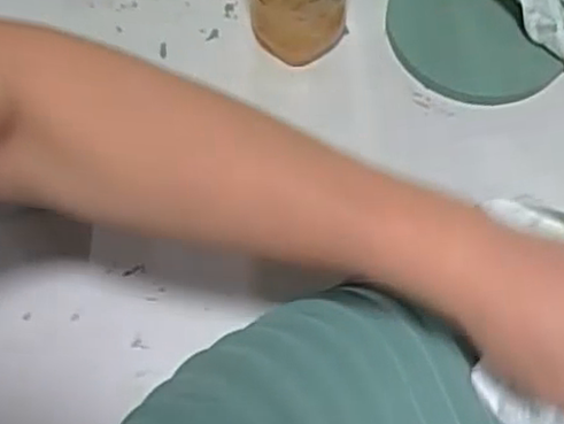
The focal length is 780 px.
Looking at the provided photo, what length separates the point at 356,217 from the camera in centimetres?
33.1

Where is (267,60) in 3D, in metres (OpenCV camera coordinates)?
(-0.011, -0.116, 0.607)

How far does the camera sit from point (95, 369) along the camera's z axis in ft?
1.648

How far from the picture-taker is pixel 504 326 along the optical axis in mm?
329

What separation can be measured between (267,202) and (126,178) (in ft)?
0.195

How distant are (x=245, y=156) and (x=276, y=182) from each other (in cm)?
1.7

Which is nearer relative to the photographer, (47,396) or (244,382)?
(244,382)

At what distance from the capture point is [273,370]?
15.24 inches

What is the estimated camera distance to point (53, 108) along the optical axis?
12.64 inches

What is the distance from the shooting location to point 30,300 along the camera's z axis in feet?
1.691

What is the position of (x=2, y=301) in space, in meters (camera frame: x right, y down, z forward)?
(-0.183, 0.059, 0.517)

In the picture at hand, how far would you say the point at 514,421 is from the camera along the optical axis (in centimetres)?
36.0

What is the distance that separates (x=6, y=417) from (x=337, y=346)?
0.231 meters

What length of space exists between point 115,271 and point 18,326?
7.0cm

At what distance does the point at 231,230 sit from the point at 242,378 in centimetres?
8.7

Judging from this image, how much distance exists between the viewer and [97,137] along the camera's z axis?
324mm

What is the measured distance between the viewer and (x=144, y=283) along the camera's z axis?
0.522 meters

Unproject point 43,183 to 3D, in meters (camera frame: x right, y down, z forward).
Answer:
(-0.100, -0.012, 0.333)

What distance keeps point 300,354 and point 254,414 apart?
0.039 metres
